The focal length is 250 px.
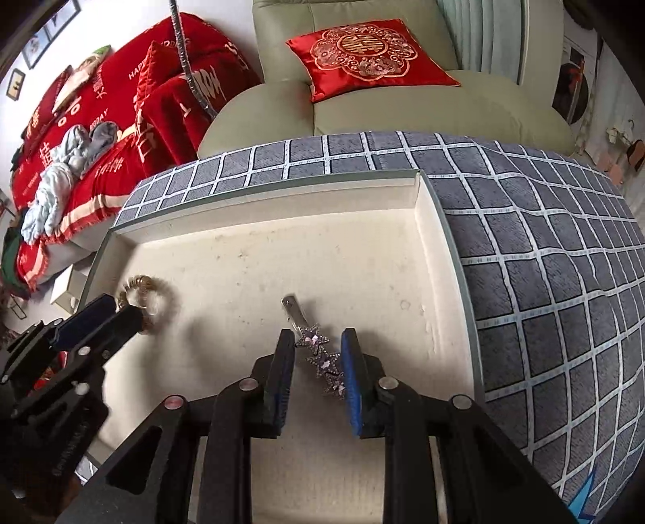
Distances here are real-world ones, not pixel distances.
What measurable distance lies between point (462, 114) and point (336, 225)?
1.570 ft

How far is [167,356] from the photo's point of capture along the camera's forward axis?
14.4 centimetres

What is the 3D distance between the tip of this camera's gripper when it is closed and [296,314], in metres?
0.022

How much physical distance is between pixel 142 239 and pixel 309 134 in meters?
0.346

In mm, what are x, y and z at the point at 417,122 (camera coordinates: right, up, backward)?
(197, 298, -388)

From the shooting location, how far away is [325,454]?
0.104m

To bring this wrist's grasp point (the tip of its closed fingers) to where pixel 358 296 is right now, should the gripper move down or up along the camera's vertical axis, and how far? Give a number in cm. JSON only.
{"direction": "up", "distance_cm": 2.4}

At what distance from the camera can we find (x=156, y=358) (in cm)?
14.5

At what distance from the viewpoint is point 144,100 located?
0.441 m

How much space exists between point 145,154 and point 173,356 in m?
0.687

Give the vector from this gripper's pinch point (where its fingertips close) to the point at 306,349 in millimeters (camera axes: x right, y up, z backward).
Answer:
(-6, -4, -2)

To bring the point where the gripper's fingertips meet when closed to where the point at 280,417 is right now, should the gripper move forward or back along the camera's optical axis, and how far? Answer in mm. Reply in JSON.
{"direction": "back", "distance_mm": 64}

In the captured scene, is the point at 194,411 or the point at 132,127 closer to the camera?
the point at 194,411

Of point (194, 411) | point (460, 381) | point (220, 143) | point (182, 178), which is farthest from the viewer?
point (220, 143)

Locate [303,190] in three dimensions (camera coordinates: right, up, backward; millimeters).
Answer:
(-8, 57, -158)

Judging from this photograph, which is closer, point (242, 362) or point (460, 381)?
point (460, 381)

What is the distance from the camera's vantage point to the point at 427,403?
67 millimetres

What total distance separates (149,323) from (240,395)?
14.1 centimetres

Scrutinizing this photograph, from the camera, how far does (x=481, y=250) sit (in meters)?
0.143

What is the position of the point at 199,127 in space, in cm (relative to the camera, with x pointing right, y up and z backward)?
(-32.0, 40.7, -53.8)

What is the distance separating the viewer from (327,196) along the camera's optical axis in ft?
0.530

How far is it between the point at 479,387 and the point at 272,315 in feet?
0.389

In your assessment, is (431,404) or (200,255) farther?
(200,255)

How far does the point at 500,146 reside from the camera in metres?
0.190

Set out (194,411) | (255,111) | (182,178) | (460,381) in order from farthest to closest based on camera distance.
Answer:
(255,111)
(182,178)
(460,381)
(194,411)

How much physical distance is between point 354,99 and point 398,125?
0.161 m

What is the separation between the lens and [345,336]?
0.371 ft
